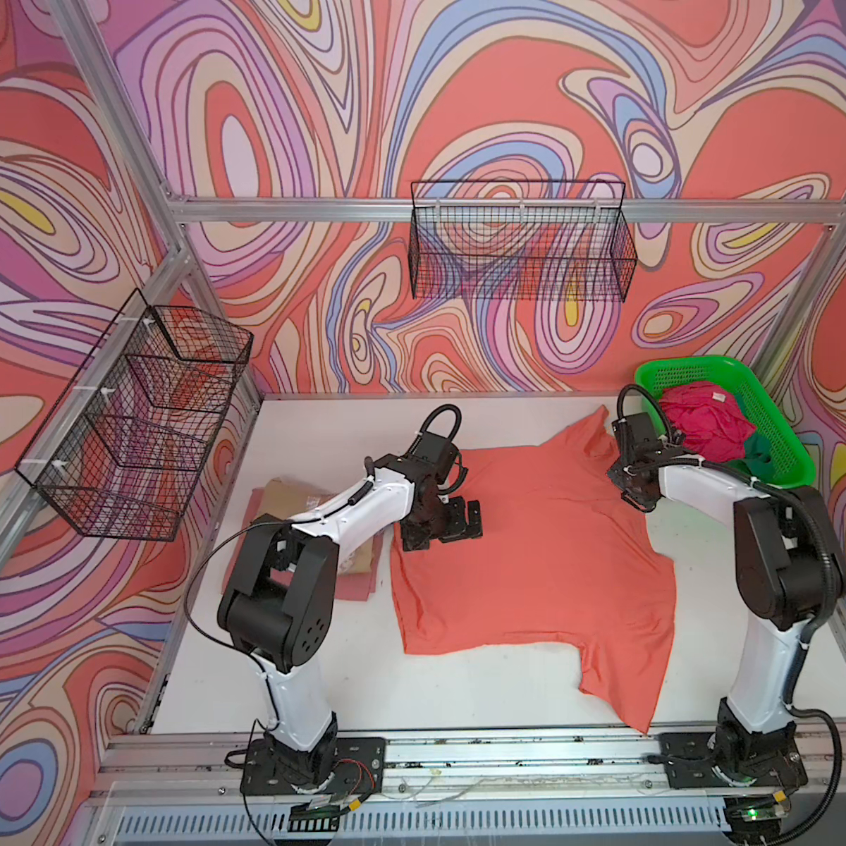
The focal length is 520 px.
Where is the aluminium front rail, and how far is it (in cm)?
(840, 761), 70.6 cm
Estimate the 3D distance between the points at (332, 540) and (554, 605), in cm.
52.0
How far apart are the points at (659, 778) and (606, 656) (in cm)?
17.6
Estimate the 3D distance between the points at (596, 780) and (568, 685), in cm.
13.2
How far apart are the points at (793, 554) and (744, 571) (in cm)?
5.2
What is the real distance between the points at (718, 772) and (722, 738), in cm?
9.9
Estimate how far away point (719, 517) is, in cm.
62.9
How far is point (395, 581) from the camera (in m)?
0.931
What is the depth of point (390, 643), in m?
0.862
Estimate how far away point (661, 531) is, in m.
1.008
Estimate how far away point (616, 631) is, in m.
0.876
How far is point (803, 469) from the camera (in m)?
1.004
